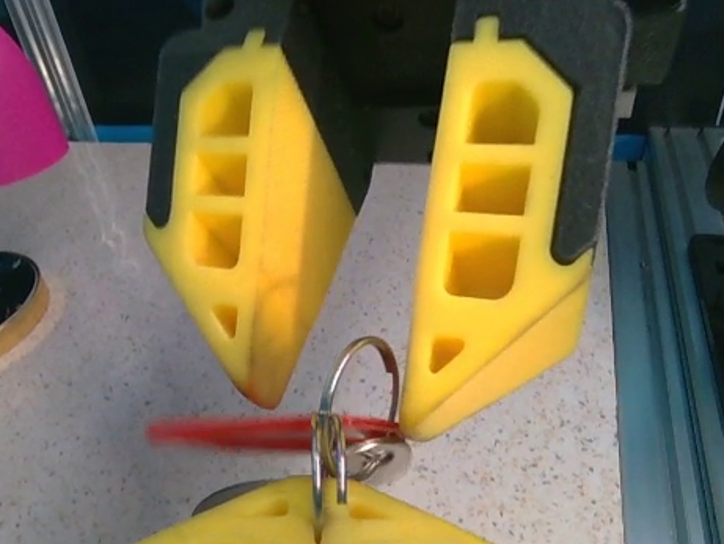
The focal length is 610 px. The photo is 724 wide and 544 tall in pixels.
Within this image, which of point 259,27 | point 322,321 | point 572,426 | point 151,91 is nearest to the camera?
point 259,27

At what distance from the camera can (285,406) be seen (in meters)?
0.387

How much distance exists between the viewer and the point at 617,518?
1.018ft

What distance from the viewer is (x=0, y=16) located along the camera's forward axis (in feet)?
2.381

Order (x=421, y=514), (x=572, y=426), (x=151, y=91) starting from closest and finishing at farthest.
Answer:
(x=421, y=514), (x=572, y=426), (x=151, y=91)

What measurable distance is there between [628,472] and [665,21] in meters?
0.285

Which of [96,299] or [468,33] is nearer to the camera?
[468,33]

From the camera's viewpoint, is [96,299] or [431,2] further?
[96,299]

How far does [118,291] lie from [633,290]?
0.406 m

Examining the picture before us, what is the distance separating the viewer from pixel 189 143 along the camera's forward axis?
0.110 m

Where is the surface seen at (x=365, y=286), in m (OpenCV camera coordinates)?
(0.002, 0.012, 0.480)

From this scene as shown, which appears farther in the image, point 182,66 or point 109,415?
point 109,415

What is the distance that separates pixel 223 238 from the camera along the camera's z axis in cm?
11.3

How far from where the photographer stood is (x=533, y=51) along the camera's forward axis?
0.313ft

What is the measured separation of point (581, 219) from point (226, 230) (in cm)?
6.0

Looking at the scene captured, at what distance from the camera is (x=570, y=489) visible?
0.325 meters

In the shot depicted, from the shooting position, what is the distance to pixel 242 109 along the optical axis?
0.113 metres

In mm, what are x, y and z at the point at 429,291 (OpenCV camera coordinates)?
(10, 3, 96)

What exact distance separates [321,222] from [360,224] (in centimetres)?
42.5

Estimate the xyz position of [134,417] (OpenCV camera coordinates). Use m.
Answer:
(-0.149, 0.095, 0.386)

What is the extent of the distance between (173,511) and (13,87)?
0.871ft

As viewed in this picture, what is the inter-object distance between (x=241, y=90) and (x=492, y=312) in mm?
59

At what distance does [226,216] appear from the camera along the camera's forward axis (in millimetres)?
108
